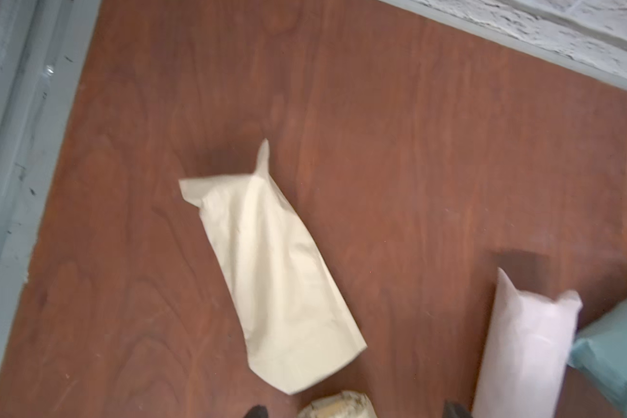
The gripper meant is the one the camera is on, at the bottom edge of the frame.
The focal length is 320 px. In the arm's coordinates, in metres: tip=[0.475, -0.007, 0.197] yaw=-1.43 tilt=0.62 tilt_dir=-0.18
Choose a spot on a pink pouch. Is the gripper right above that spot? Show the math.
Pink pouch: pixel (534, 323)
Going straight down, the gripper lands at: (314, 327)
Gap right in the picture ≈ 0.175 m
Gap up in the picture ≈ -0.001 m
Picture right, in the arm's axes = (cos(yaw), sin(yaw)) = (cos(-1.43), sin(-1.43)) = (0.140, -0.990)
Picture up, in the arm's axes = (-sin(yaw), cos(yaw)) = (0.990, 0.140)
Move = gap right × picture right + gap up × picture up = 0.175 × (0.140, -0.990) + (-0.001) × (0.990, 0.140) = (0.024, -0.173) m
New position = tip + move = (0.475, -0.007) + (0.024, -0.173) = (0.499, -0.180) m
Length of the move = √(0.024² + (-0.173)²) = 0.175 m
Lined up (within 0.02 m)? 0.175 ≥ 0.02, so no
